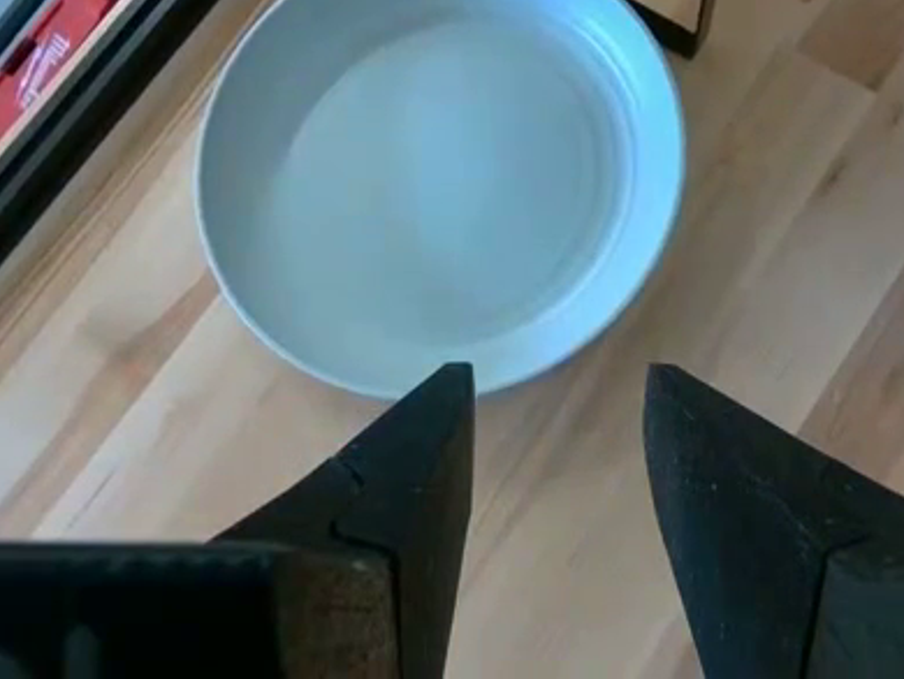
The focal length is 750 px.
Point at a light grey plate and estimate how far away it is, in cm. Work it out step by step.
Location: (439, 158)
Opposite edges: (193, 183), (685, 146)
Size in pixels = sqrt((685 - 193)**2 + (183 - 146)**2) = 493 px
True size ~ 19.7 cm
Distance = focal length * true size / size in pixels = 750 * 19.7 / 493 = 30.0 cm
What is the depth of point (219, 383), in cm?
31.3
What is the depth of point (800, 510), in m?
0.06
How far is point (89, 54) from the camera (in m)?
0.34
